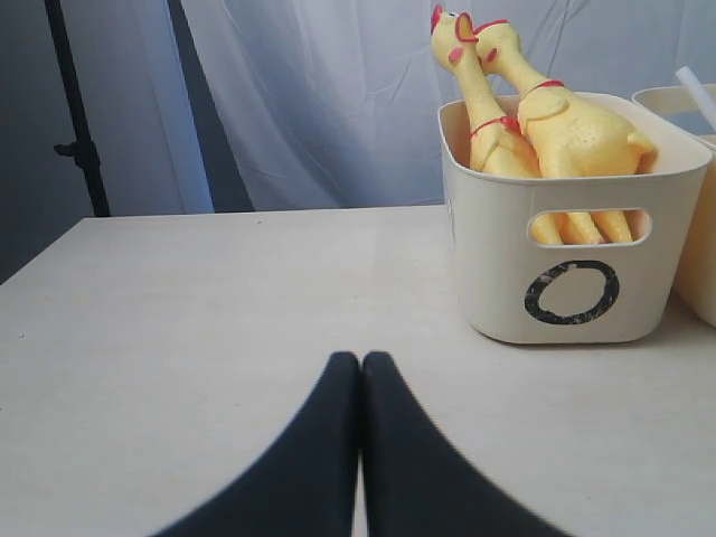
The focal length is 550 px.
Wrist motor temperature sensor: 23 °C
> How much distance lies between pixel column 95, row 326 and the dark stand at column 74, row 111, point to point?
15.6 in
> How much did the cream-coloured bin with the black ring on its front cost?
Can't tell from the photo
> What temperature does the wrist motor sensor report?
23 °C
> Please tell me the depth of pixel column 385, row 434 as seen from the camera.
3.3 in
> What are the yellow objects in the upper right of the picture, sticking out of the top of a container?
Rubber chickens
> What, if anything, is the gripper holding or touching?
The gripper isn't holding or touching anything.
